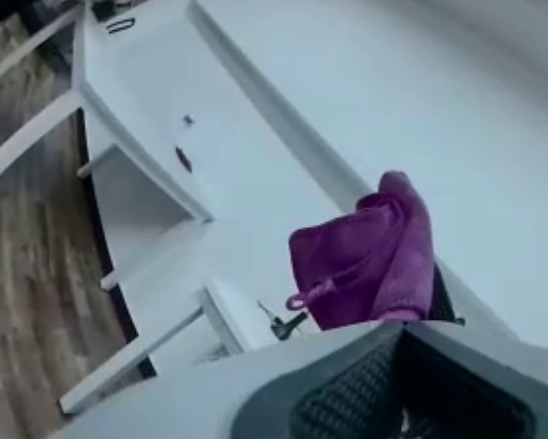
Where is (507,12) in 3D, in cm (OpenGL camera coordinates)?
(148.7, 144.5, -130.8)

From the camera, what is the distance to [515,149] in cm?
120.8

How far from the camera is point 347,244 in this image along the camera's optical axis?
191 millimetres

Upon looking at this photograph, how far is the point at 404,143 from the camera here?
1.42 metres

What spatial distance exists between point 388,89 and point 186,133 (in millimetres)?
1352

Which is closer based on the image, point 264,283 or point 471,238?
point 471,238

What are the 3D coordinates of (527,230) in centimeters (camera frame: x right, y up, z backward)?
(113.0, -9.0, -104.1)

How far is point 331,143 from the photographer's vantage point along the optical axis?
1.55 metres

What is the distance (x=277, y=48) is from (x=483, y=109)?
1.51 m

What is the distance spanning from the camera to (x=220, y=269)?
5.178ft

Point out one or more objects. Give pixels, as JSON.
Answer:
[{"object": "cloth", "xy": [365, 258]}]

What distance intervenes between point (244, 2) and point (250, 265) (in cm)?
238.3

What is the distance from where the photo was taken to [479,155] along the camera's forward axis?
1.26m

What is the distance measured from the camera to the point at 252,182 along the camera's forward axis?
5.715 ft

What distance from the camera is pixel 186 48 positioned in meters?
2.54

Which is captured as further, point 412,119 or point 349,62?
point 349,62

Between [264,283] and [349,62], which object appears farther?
[349,62]

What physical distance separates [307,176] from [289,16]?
152.5cm
